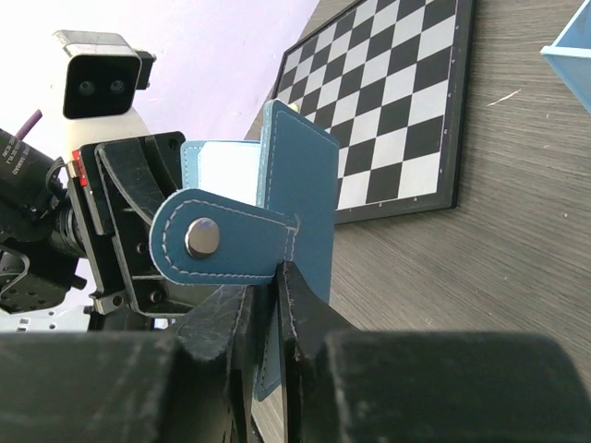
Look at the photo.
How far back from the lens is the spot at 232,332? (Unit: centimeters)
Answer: 8.0
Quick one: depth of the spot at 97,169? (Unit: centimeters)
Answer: 21.1
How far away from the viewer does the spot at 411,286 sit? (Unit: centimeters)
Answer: 32.3
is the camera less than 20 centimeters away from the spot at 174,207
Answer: Yes
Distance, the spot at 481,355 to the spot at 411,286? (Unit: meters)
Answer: 0.302
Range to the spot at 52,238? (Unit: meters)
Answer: 0.282
